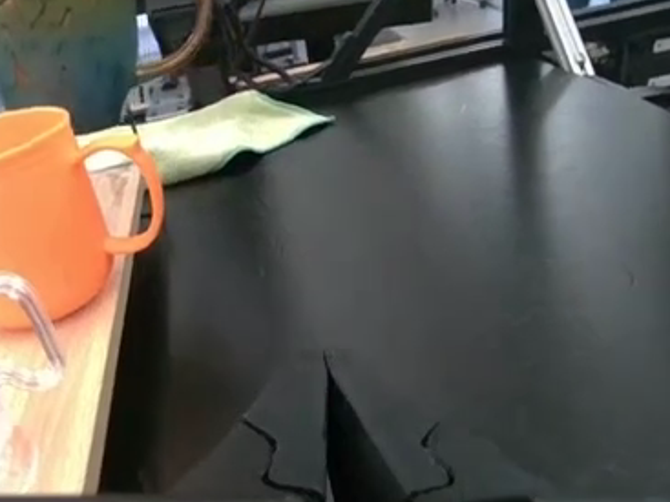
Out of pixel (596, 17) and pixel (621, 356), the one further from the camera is pixel (596, 17).
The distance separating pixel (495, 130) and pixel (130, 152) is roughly 33.1cm.
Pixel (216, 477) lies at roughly 5.8cm from the camera.
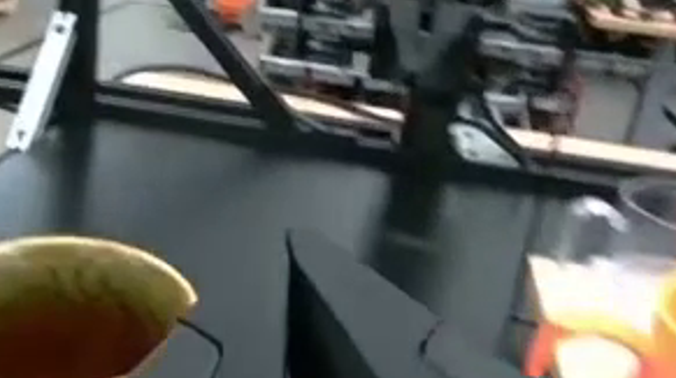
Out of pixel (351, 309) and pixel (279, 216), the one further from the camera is pixel (279, 216).
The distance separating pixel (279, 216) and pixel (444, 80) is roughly 17.9cm.
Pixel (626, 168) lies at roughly 79.8cm from the camera.
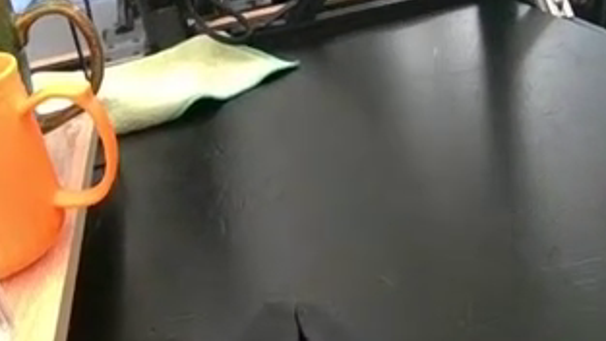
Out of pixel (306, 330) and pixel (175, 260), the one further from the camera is pixel (175, 260).
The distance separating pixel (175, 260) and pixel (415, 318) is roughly 13.9cm.
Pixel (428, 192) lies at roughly 37.2cm from the camera.
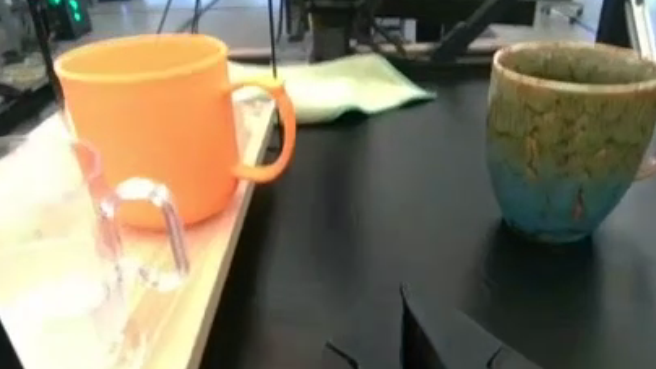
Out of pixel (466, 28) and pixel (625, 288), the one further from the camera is pixel (466, 28).
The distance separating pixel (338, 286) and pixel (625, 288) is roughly 16.8cm.
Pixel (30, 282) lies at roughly 16.9cm from the camera.
